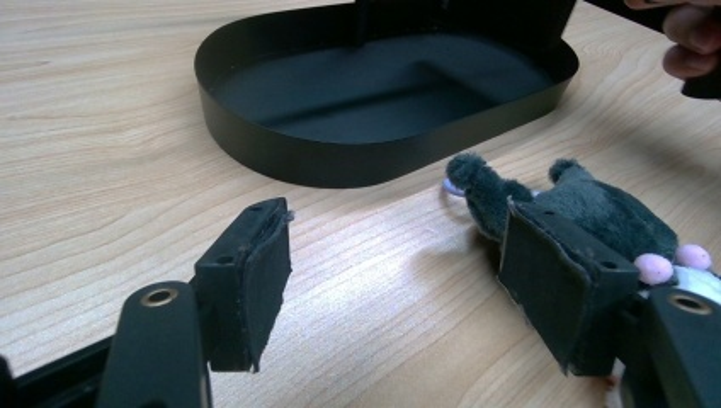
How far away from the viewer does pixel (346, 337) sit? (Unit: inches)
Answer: about 5.6 inches
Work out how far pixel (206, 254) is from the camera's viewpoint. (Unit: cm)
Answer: about 7.1 centimeters
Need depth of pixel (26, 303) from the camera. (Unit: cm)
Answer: about 13.4 centimeters
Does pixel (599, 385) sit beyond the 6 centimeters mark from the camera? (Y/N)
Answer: Y
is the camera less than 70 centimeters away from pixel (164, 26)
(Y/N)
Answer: Y
